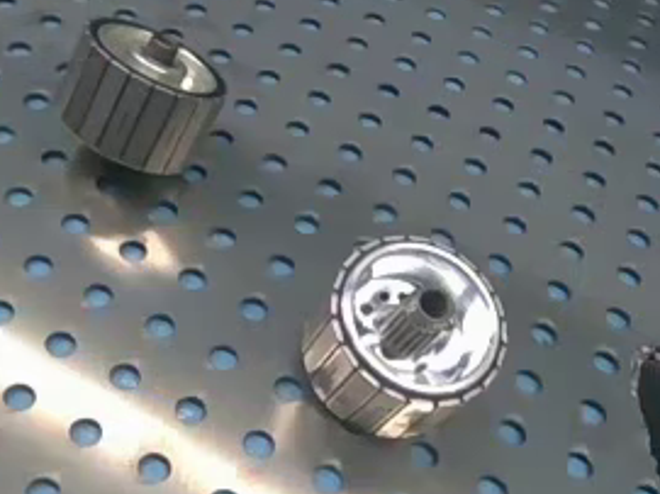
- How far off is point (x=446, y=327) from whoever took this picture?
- 7.8 inches
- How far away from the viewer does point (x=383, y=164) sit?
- 10.6 inches
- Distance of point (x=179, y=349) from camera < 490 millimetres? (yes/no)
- yes
